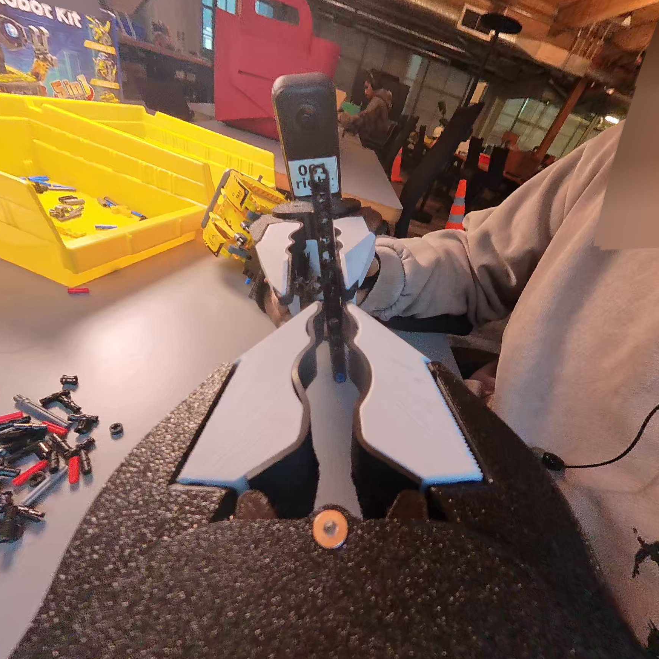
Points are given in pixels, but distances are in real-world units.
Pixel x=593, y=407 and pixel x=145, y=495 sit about 263 mm from each other.
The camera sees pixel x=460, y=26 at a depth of 4734 mm.
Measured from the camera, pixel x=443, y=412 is 78 mm away.
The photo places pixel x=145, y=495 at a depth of 61 mm.
